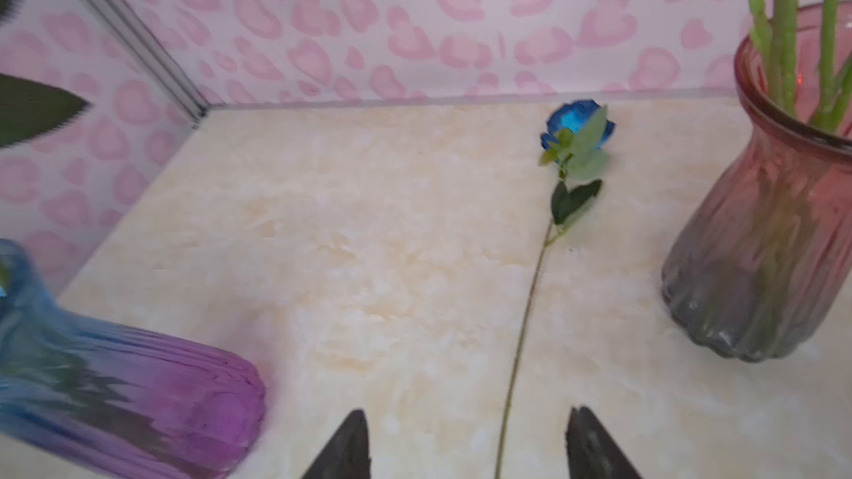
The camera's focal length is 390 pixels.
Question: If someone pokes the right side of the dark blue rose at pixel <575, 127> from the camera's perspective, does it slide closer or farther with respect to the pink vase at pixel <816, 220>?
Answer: farther

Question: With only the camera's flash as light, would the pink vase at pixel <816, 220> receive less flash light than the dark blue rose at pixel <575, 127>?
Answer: no

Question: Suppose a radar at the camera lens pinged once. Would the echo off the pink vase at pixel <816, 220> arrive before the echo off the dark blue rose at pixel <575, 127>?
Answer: yes

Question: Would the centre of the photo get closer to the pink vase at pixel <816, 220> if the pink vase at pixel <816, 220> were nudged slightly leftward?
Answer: yes

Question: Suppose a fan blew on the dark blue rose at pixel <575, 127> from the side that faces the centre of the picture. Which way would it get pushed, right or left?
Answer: right

